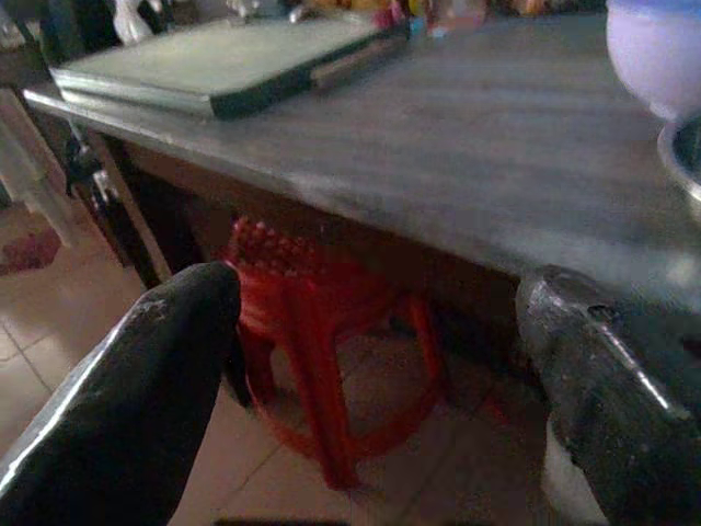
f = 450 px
Need depth of pixel [684, 276] from the camera. Reply in plain English. Roughly 16.9 cm.
Could you estimate how far the red stool at [330, 351] is from the camera? Reply in plain English. Estimated at 62.4 cm.
What depth does the camera see pixel [667, 210] at? Reply in plain English. That's 19.9 cm.
Can you measure the red stool at [330, 351] to pixel [461, 210]? Reply in plain English. That's roughly 43.5 cm.
Find the distance between pixel [531, 317] and the camera. Reply in plain English. Looks like 8.8 cm.
How far away from the viewer does pixel [585, 294] sit? Reply in plain English. It's roughly 7.8 cm from the lens.
